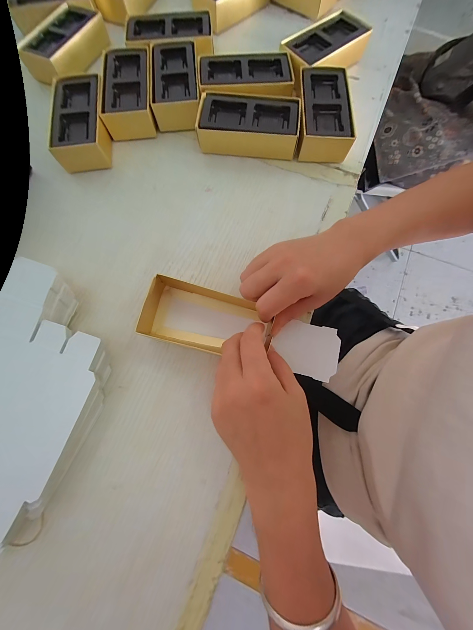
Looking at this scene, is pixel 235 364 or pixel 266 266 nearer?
pixel 235 364

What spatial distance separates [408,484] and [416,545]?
0.038 metres

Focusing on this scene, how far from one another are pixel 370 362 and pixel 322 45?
1.401 feet

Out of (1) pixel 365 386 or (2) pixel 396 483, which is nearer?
(2) pixel 396 483

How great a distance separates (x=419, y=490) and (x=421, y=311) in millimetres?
1049

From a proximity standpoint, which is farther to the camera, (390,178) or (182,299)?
(390,178)

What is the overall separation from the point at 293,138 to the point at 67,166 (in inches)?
10.46

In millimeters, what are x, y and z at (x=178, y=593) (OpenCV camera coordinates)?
(-46, 219, 178)

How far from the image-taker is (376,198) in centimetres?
66.6

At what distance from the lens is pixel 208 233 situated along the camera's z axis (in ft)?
0.850

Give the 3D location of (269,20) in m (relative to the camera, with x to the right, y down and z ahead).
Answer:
(0.052, -0.457, 0.352)

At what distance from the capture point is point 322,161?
27.7 cm

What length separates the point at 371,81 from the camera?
31.7 cm

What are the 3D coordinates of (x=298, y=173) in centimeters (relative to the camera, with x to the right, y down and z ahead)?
(7.6, -17.1, 27.5)

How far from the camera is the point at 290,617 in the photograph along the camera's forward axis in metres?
0.146

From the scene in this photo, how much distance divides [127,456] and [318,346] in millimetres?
202

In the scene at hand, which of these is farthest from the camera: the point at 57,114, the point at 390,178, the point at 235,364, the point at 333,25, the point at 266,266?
the point at 390,178

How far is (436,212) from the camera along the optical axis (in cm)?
22.9

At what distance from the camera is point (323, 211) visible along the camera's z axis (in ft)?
0.860

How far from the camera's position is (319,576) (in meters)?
0.146

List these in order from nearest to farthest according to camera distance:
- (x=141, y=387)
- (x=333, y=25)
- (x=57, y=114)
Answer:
(x=141, y=387) → (x=57, y=114) → (x=333, y=25)

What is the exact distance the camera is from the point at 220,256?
0.249 metres

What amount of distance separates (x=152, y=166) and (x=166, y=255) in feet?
0.405
